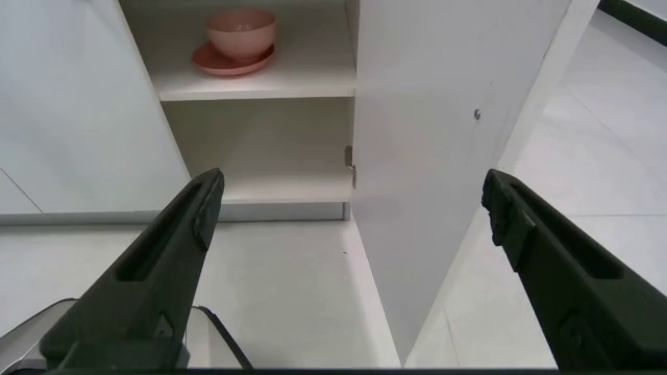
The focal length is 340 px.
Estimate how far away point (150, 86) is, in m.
0.600
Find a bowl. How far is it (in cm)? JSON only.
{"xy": [235, 22], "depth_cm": 71.7}
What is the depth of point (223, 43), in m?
0.644
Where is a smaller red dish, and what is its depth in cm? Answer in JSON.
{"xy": [212, 61], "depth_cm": 67.4}
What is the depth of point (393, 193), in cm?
50.0
